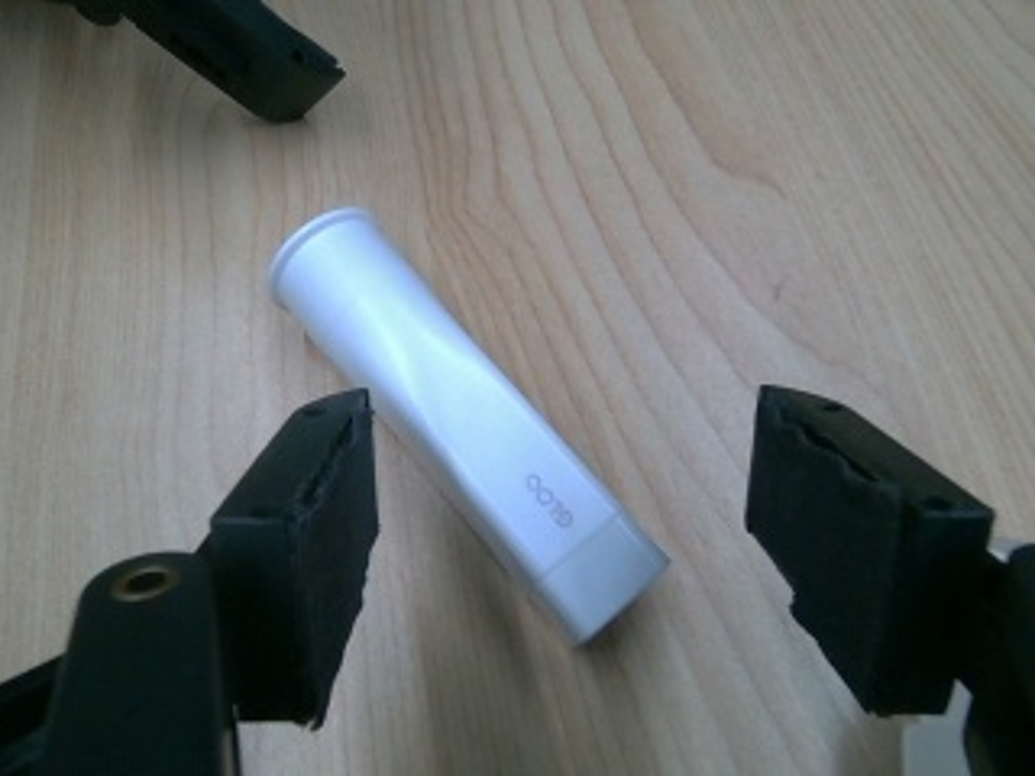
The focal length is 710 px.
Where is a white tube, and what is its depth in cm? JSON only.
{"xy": [457, 418], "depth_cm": 12.1}
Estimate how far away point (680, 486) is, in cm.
13.8
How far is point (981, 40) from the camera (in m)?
0.191
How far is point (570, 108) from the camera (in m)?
0.179
